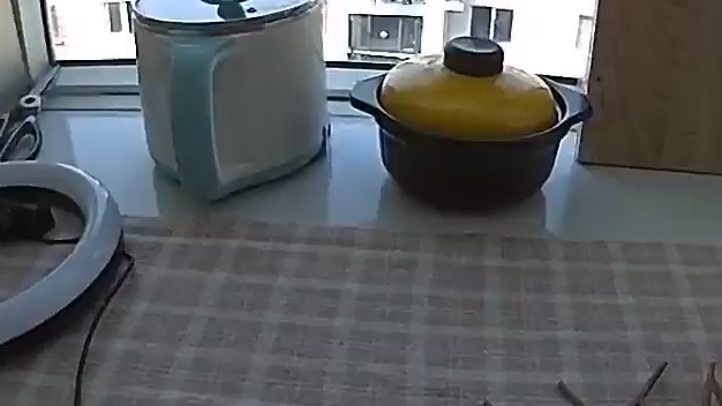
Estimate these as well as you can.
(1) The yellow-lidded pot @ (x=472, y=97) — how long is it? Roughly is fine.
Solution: 0.14 m.
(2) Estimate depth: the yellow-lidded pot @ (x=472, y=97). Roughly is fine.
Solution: 0.55 m.
